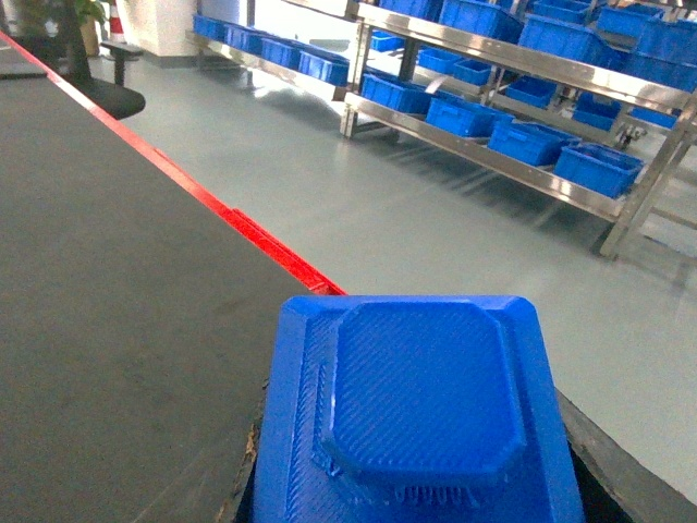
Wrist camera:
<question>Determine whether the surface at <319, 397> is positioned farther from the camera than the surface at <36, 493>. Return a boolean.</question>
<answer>false</answer>
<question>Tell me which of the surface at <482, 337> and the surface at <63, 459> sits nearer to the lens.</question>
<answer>the surface at <482, 337></answer>
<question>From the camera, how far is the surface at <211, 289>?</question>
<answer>about 53 cm</answer>
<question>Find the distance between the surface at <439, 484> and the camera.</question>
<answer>about 6 cm</answer>
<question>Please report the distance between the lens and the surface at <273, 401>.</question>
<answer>about 7 cm</answer>
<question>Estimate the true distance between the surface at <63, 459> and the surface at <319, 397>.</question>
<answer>about 37 cm</answer>
